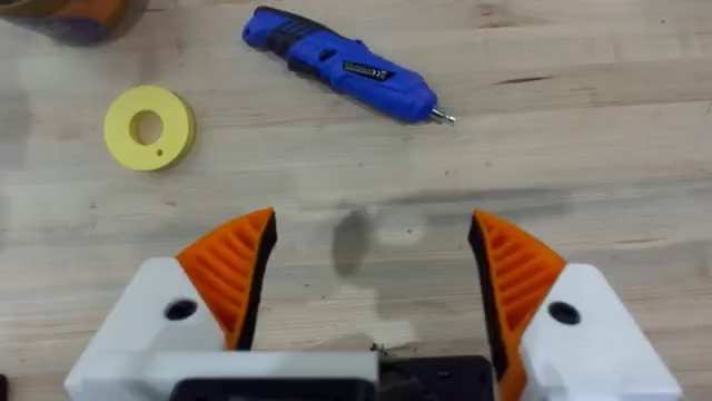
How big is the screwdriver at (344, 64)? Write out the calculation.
Actual size ≈ 20.8 cm
Opposite edges: (249, 21), (438, 107)
Size in pixels = √((438 − 249)² + (107 − 21)²) = 208 px
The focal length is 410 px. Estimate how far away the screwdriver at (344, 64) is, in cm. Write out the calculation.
Distance from the camera = focal length × actual size ÷ size in pixels = 410 × 20.8 ÷ 208 = 41.0 cm
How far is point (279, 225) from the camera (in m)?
0.43
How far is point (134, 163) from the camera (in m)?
0.42
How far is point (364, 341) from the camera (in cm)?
42.0
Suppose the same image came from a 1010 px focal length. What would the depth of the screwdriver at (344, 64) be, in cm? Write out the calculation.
Distance from the camera = focal length × actual size ÷ size in pixels = 1010 × 20.8 ÷ 208 = 101.0 cm
